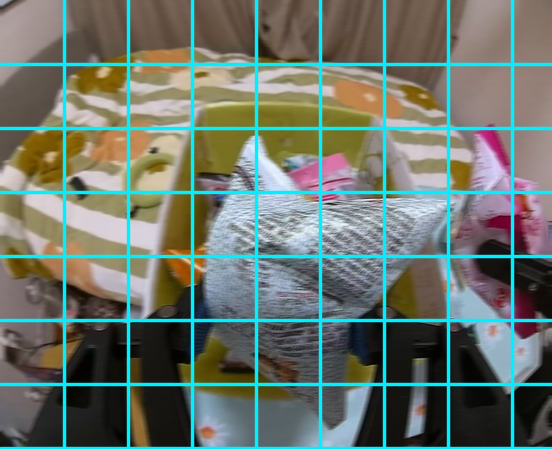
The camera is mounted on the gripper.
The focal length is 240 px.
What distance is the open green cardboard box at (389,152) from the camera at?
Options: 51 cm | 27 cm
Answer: 27 cm
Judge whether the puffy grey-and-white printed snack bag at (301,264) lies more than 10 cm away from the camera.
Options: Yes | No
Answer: No
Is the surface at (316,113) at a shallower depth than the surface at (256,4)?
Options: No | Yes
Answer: Yes
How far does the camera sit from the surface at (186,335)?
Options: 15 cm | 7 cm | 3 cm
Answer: 7 cm
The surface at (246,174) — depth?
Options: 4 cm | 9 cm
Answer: 9 cm
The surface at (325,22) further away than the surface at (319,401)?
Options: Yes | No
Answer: Yes
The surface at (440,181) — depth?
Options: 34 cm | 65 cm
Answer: 65 cm
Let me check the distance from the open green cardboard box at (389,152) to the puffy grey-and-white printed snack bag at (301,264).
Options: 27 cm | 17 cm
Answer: 27 cm
